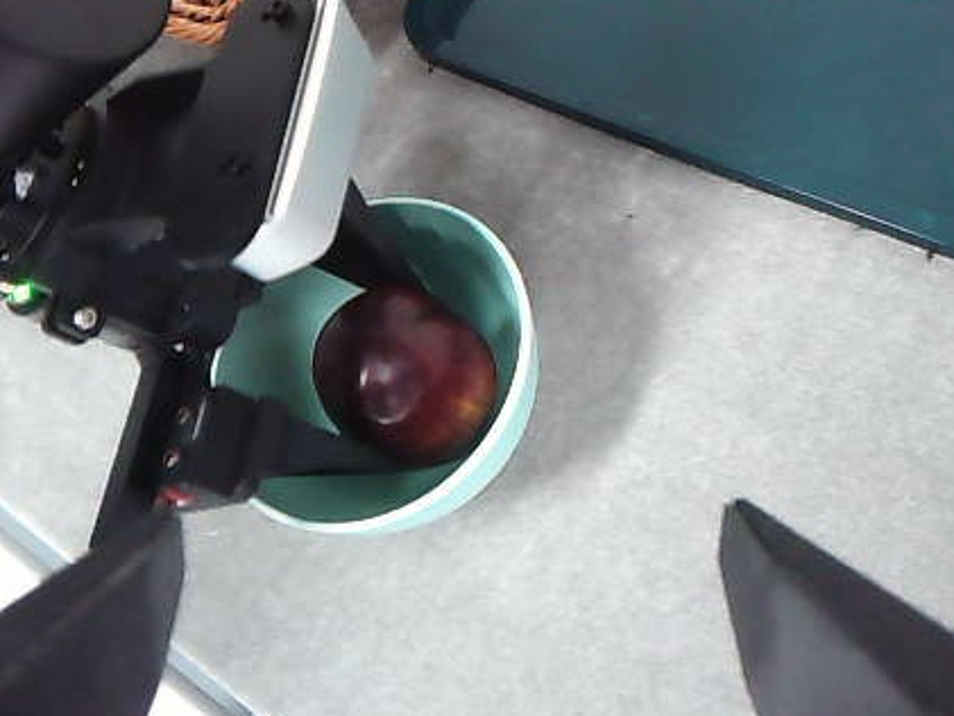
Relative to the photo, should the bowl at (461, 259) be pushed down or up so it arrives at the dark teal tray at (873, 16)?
up
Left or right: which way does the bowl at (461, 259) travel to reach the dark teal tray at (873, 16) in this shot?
right
